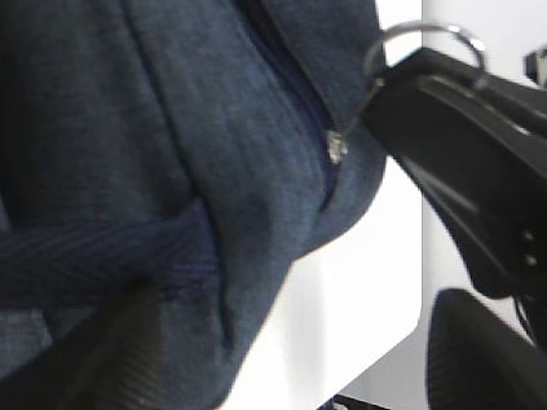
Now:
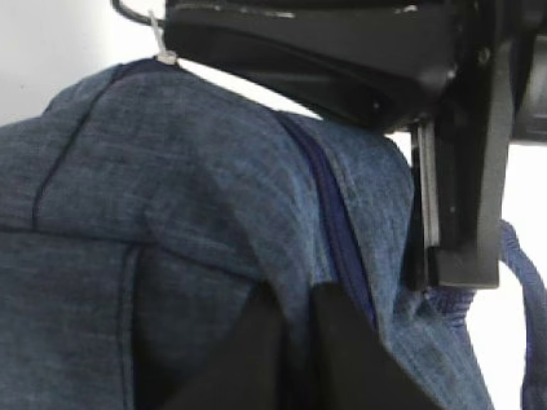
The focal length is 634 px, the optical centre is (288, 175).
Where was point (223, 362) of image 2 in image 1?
on the gripper
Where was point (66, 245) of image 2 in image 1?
out of view
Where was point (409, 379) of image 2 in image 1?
on the gripper
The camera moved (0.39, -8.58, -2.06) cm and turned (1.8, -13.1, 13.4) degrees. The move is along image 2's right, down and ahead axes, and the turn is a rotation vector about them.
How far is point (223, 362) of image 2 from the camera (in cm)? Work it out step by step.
Match in image 1: it moves with the camera, so can't triangulate
Depth ≈ 8.7 cm
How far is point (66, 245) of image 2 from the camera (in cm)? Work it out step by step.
Match in image 1: out of view, so can't triangulate
Depth ≈ 12.1 cm
